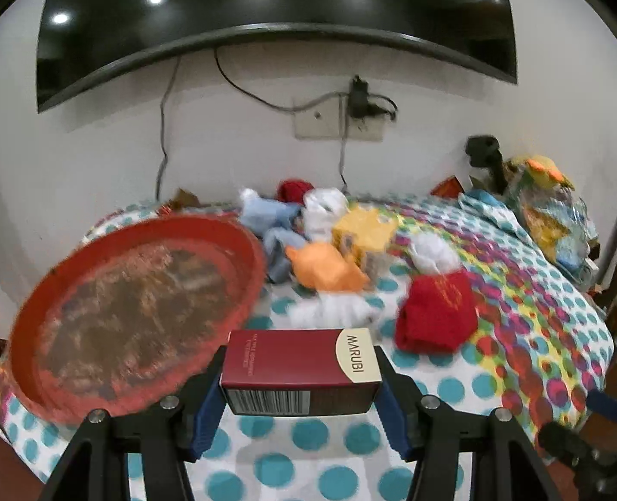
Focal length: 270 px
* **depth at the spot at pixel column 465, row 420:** 6.0 cm
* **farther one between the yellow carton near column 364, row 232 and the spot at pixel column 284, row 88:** the spot at pixel column 284, row 88
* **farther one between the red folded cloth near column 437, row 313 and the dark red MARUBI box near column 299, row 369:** the red folded cloth
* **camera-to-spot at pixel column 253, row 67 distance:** 38.8 cm
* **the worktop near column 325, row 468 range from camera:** 11.7 cm
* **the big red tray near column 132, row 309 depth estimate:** 23.6 cm
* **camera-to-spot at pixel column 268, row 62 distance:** 38.7 cm
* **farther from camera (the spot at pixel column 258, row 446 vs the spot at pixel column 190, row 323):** the spot at pixel column 190, row 323
